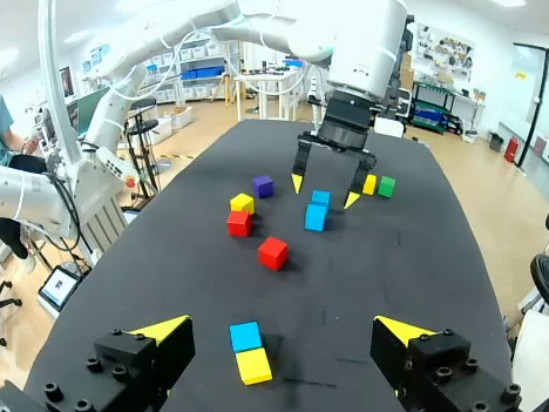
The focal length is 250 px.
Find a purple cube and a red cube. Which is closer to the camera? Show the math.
Purple cube: at (262, 183), depth ≈ 46.0 cm
Red cube: at (275, 250), depth ≈ 33.6 cm
Depths: 33.6 < 46.0
Closer to the camera: red cube
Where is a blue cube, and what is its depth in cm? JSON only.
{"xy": [245, 335], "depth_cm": 24.4}
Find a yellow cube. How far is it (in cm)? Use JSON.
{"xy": [253, 365], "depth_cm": 22.0}
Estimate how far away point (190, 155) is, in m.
2.196
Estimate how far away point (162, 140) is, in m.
2.523
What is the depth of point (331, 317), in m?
0.295
